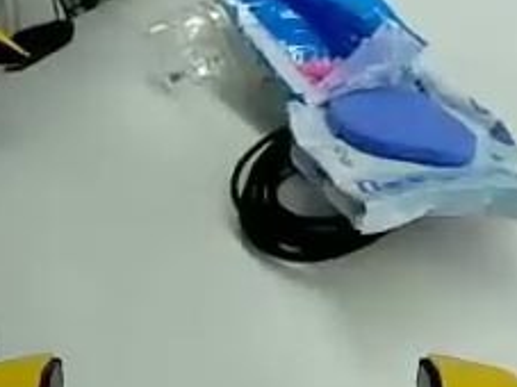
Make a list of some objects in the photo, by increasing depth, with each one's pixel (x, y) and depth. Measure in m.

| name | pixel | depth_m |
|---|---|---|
| black coiled cable | [258, 178] | 0.291 |
| clear plastic wrapper | [194, 46] | 0.401 |

